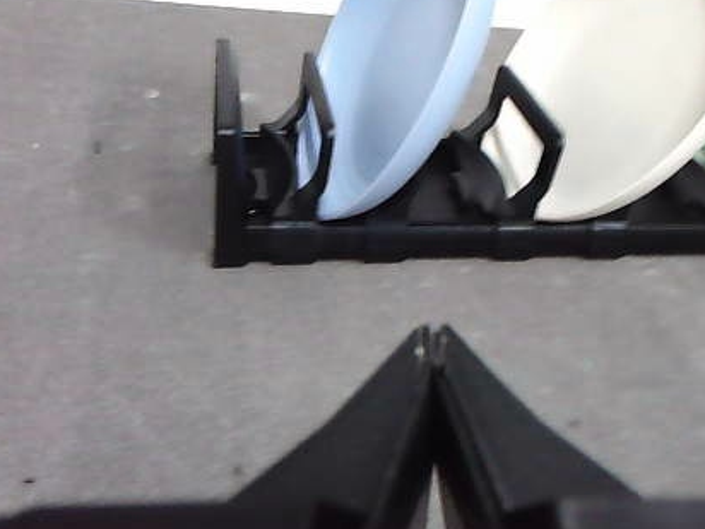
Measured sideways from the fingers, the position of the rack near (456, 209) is 1.5 cm right.
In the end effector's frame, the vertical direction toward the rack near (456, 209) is down.
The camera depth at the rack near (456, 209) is 47.7 cm.
